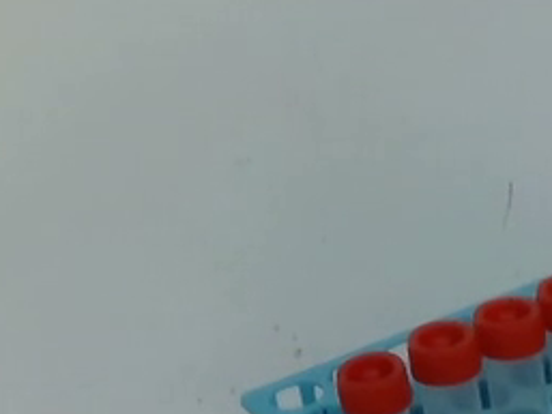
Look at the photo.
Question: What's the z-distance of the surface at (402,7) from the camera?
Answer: Approx. 69.9 cm.

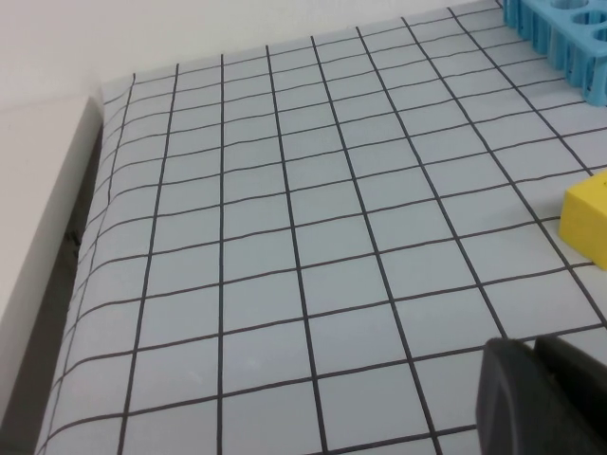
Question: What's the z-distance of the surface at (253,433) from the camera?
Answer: Approx. 27.1 cm.

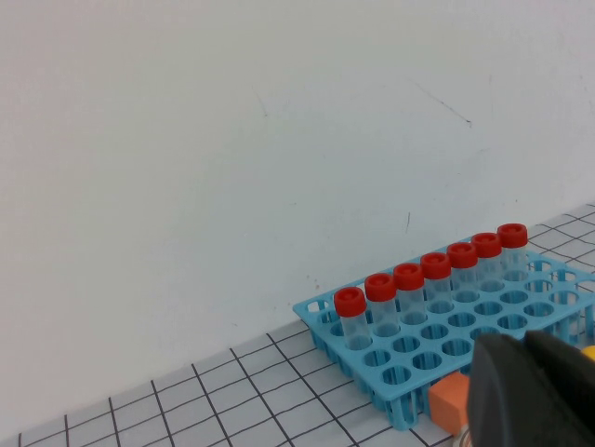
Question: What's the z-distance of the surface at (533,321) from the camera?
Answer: Approx. 53.6 cm.

